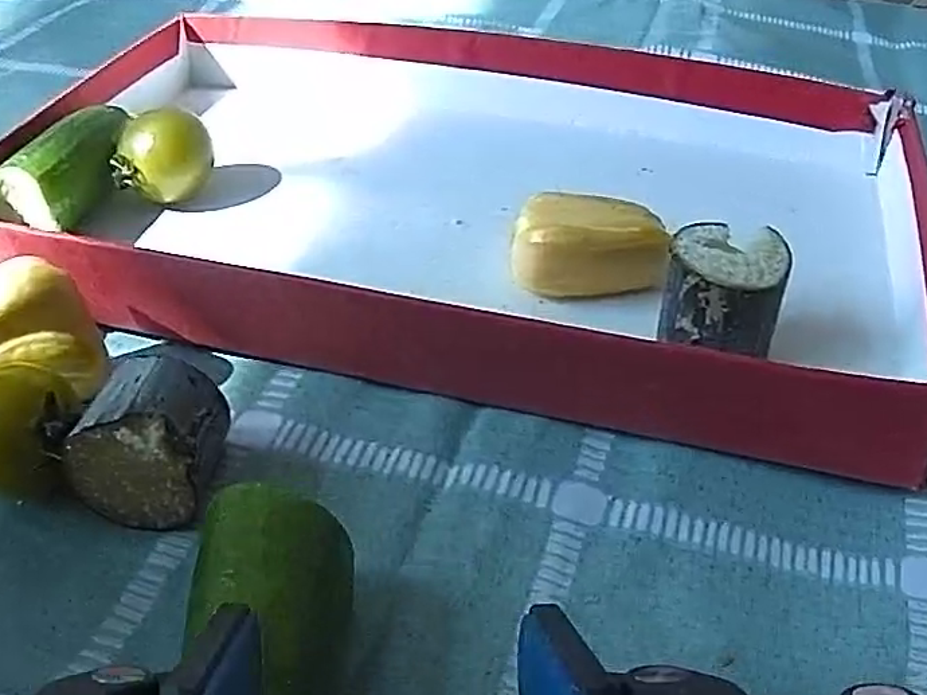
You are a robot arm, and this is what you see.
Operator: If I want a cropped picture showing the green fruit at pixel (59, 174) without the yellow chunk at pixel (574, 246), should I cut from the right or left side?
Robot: Right.
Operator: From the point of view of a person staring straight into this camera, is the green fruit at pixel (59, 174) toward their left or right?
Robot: Right.
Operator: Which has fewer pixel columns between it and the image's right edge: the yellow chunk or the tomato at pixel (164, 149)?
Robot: The yellow chunk.
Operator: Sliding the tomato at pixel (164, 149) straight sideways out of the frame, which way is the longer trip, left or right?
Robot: Right.
